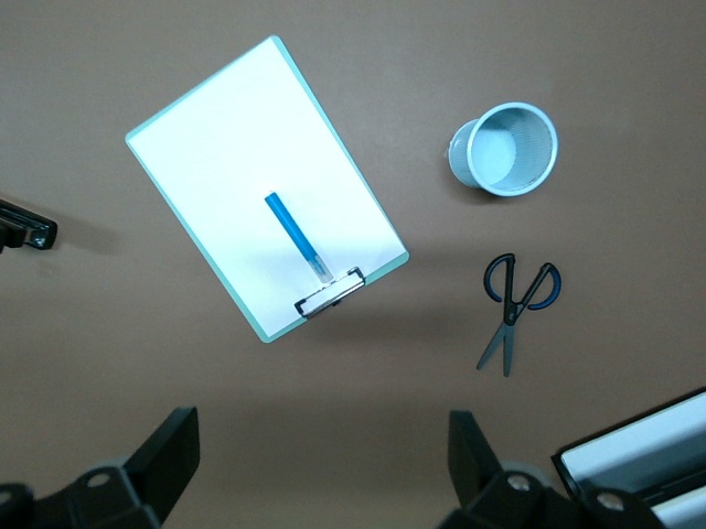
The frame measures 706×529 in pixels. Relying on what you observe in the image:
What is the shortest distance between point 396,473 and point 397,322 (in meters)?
0.22

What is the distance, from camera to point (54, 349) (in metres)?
0.57

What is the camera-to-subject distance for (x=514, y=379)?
56.7 centimetres

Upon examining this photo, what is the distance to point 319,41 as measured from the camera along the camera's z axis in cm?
49.3

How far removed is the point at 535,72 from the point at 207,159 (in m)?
0.40

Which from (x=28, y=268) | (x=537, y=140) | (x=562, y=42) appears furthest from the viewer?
(x=28, y=268)

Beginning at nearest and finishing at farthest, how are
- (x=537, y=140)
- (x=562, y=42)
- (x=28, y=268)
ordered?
(x=537, y=140) → (x=562, y=42) → (x=28, y=268)

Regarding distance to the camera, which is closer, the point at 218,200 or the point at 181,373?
the point at 218,200

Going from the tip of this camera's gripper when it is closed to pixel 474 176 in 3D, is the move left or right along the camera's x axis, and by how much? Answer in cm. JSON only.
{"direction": "right", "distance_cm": 12.9}

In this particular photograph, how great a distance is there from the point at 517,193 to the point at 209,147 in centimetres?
35.8

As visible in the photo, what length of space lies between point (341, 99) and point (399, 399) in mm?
391

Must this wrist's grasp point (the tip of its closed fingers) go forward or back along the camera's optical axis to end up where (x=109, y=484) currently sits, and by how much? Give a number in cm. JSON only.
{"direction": "back", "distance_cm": 6.2}

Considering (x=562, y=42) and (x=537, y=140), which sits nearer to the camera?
(x=537, y=140)

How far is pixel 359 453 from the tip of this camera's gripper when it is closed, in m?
0.47

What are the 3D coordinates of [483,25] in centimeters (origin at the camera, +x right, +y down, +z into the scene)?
(14.7, -27.8, 48.8)

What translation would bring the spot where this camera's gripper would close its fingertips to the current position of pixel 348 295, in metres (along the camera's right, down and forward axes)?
(0.001, -0.022, 0.385)

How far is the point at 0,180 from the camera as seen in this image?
0.52 m

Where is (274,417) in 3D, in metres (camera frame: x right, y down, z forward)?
(-0.111, 0.206, 0.582)

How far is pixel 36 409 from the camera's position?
0.58m

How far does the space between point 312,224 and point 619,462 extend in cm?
51.3

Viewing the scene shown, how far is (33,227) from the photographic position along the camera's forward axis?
51.9cm

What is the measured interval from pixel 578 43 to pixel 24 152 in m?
0.68

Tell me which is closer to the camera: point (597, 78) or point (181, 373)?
point (597, 78)

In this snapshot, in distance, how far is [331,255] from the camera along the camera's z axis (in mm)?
538

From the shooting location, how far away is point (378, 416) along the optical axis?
580 millimetres

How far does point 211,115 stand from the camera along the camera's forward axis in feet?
1.66

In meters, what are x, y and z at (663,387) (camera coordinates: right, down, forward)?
(0.413, 0.162, 0.567)
